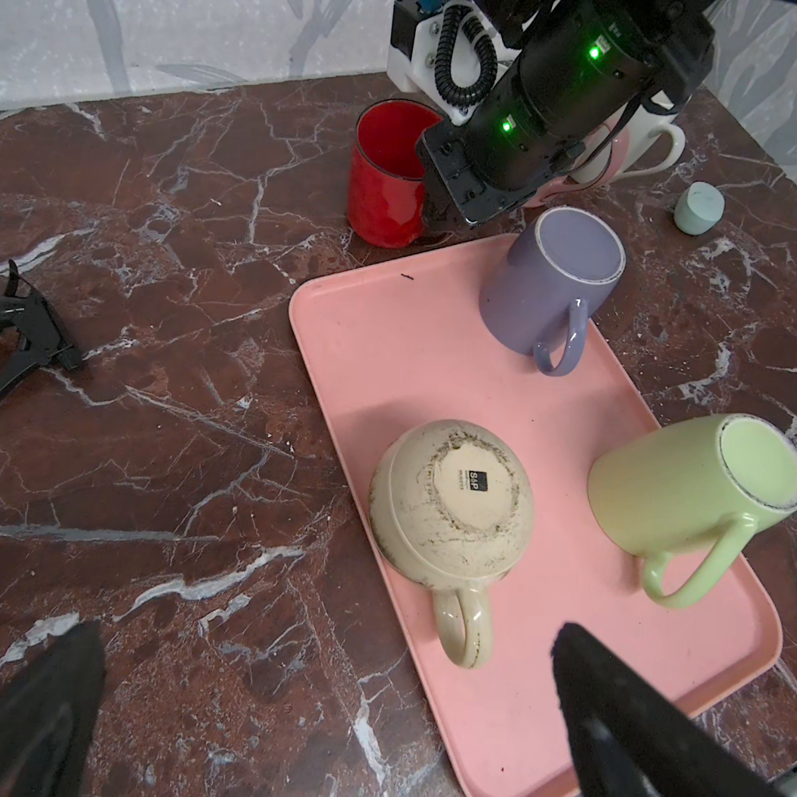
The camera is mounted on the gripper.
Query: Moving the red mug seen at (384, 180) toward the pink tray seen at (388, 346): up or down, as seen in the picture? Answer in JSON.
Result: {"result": "down"}
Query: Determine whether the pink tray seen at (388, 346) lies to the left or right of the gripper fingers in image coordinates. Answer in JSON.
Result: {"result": "right"}
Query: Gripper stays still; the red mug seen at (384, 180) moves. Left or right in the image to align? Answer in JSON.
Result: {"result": "left"}
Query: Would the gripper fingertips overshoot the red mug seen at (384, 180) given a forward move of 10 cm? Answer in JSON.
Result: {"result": false}
